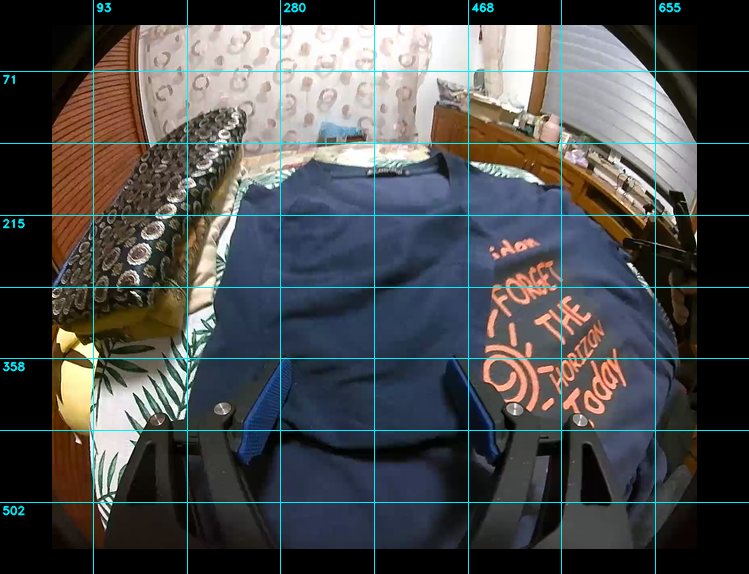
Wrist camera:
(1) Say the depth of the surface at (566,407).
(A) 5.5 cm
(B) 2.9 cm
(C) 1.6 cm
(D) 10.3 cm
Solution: D
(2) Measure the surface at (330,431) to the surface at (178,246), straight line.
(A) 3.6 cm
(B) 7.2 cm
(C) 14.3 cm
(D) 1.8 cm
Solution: C
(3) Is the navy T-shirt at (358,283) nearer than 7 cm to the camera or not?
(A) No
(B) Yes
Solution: A
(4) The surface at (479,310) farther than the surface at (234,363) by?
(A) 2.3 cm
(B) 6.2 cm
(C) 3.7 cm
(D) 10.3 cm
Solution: C
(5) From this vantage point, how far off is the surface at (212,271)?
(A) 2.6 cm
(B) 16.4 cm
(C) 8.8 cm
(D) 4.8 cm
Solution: B
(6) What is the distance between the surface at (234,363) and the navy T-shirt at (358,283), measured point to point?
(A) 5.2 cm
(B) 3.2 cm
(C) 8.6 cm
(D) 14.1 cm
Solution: C
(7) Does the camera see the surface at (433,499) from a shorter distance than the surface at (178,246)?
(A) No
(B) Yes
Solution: B
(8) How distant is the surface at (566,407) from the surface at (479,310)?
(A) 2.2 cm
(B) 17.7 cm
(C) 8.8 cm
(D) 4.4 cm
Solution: C
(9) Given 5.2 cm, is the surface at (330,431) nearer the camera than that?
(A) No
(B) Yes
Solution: A
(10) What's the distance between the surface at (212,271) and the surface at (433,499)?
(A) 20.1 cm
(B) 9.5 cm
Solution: A
